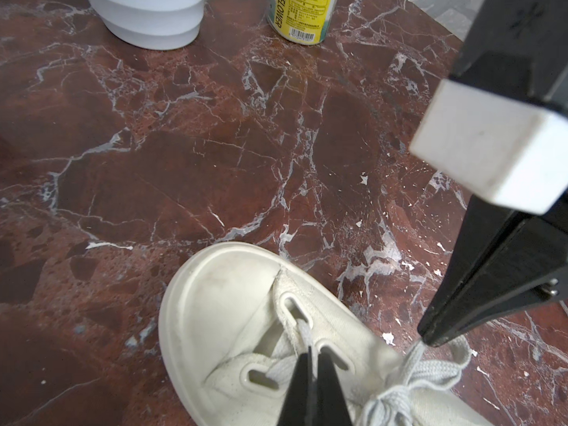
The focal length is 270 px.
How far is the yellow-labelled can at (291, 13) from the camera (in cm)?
33.2
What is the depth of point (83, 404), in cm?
14.8
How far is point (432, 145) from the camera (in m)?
0.075
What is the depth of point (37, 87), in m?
0.216
